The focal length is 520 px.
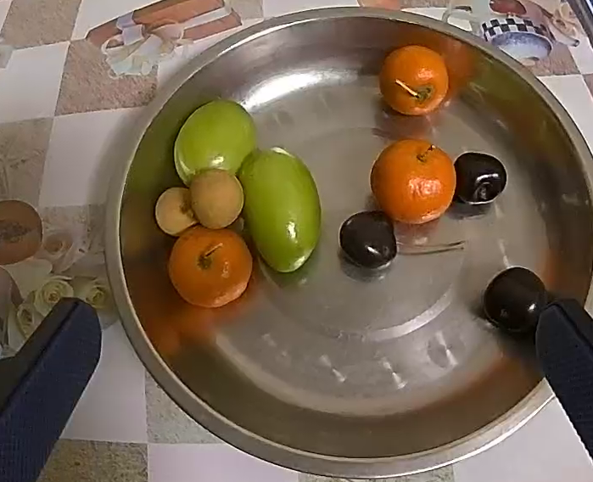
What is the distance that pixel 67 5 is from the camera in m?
0.324

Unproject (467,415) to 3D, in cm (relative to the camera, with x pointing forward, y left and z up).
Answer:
(20.6, -7.1, -7.6)

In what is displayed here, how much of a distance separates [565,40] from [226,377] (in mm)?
293

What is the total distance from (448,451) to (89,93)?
275mm

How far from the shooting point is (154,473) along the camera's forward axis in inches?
8.44

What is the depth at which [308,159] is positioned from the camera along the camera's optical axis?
27.0 centimetres

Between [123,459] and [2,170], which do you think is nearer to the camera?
[123,459]

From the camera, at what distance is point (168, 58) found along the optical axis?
0.986 feet

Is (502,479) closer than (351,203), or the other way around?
(502,479)

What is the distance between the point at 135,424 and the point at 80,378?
0.458ft

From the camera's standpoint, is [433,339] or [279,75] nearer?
[433,339]

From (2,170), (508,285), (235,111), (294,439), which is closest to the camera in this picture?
(294,439)

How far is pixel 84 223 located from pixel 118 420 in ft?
0.344

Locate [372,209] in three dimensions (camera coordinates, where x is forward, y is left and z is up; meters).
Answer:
(0.259, -0.038, 0.016)

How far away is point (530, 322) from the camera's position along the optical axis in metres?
0.220

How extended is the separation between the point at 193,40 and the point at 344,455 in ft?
0.828

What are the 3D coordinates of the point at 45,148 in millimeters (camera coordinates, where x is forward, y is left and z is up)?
(281, 150, 50)

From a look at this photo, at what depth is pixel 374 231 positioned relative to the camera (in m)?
0.234

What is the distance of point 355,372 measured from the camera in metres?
0.231

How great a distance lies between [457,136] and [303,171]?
3.74 inches

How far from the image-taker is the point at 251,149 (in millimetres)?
248

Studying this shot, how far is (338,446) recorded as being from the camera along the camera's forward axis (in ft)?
0.647

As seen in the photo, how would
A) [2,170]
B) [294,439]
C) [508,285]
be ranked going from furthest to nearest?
1. [2,170]
2. [508,285]
3. [294,439]
